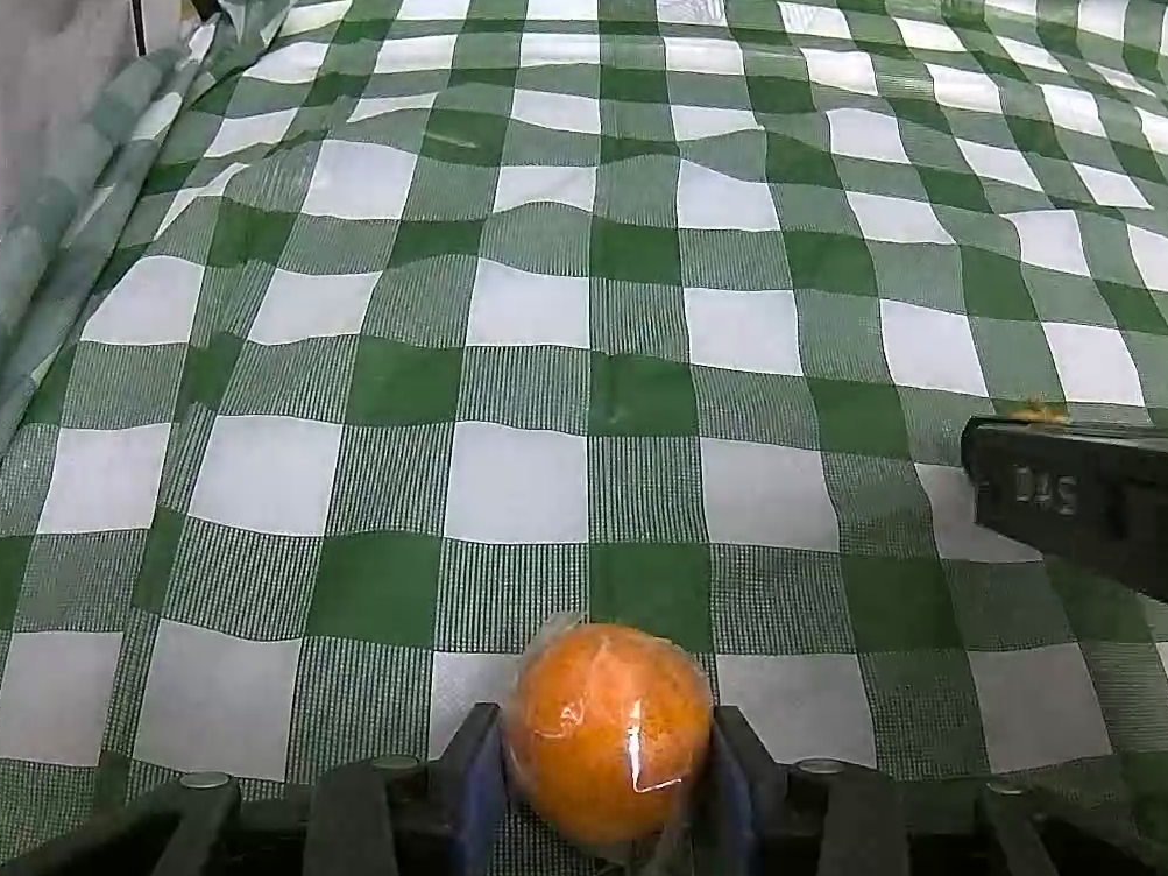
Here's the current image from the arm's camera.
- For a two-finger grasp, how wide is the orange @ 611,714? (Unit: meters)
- 0.03 meters
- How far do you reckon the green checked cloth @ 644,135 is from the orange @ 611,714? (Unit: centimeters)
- 24 centimeters
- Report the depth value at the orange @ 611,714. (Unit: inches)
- 5 inches
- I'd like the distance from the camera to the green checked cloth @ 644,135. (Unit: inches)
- 12 inches
